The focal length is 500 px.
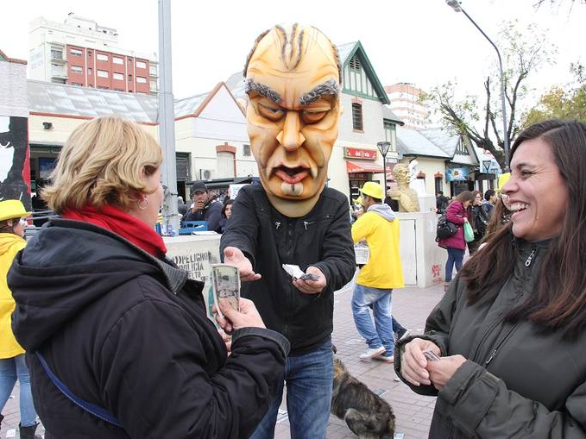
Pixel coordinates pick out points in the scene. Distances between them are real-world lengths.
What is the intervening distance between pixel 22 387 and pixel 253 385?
10.1 ft

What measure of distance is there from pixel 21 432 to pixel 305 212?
281 cm

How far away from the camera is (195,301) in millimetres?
1578

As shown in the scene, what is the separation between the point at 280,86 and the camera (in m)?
2.62

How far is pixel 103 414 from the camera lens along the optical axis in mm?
1311

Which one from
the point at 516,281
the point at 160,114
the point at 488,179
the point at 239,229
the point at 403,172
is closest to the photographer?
the point at 516,281

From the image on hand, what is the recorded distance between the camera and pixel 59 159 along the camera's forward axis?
1.54 m

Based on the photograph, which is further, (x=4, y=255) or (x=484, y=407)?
(x=4, y=255)

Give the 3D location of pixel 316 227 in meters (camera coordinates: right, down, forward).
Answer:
(0.12, 0.04, 2.63)

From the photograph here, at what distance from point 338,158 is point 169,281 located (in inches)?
960

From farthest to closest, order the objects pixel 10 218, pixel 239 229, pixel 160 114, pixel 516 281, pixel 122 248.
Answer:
pixel 160 114 > pixel 10 218 > pixel 239 229 > pixel 516 281 > pixel 122 248

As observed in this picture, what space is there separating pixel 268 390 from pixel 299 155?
150 cm

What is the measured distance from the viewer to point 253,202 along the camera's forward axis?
8.74 ft

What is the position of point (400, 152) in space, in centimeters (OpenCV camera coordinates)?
(657, -413, 3045)

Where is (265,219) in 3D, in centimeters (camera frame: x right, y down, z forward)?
(-14, 0, 260)

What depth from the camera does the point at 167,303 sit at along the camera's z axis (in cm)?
132

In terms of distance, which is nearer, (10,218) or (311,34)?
(311,34)

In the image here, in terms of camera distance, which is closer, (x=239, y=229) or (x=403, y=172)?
(x=239, y=229)

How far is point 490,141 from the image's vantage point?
23.7 meters

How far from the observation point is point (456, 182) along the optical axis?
35.1 meters

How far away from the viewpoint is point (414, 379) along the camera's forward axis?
5.58 feet

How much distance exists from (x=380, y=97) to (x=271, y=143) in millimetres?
26641

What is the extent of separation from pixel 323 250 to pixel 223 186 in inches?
540
